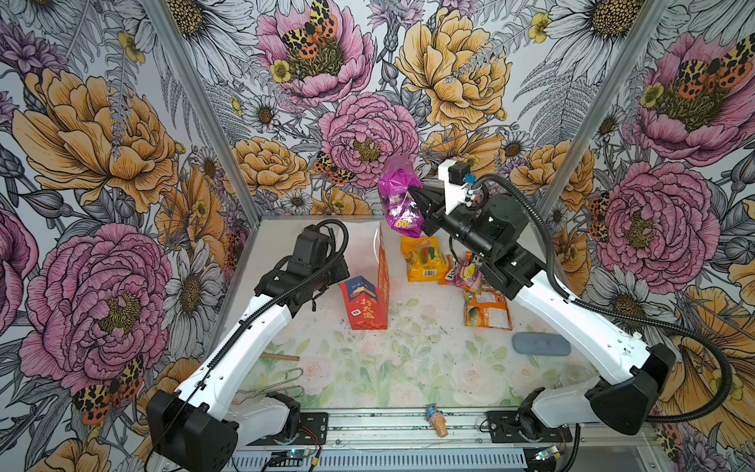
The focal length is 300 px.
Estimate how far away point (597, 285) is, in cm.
95.6
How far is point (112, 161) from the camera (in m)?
0.62
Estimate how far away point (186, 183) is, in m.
0.85
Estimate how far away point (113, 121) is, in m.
0.62
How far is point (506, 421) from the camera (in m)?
0.76
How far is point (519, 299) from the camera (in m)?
0.51
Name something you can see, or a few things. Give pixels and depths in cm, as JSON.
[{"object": "wooden toy mallet", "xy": [265, 355], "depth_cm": 87.1}, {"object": "metal wire tongs", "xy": [264, 389], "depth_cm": 81.4}, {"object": "small ice cream toy", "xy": [437, 419], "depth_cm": 74.2}, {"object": "grey blue oval pad", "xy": [519, 340], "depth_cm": 89.6}]
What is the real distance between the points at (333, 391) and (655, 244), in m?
0.91
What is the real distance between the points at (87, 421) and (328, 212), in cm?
90.5
